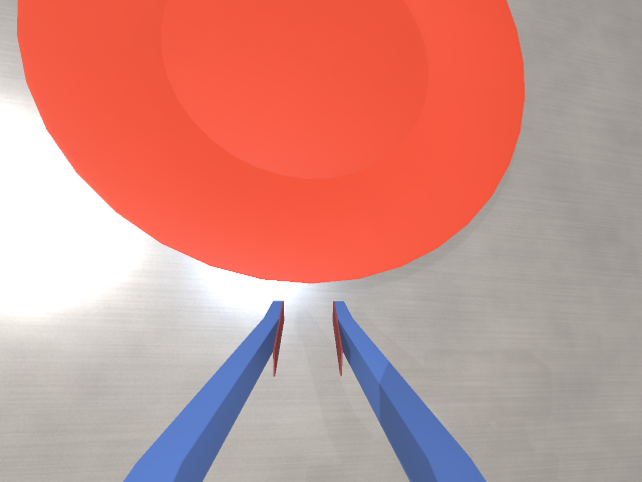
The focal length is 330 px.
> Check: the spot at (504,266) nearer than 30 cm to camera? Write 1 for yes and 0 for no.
1
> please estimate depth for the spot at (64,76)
About 15.1 cm
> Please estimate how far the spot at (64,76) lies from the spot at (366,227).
About 15.8 cm
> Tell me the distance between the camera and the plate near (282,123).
About 18.1 cm
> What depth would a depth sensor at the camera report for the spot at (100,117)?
About 15.3 cm
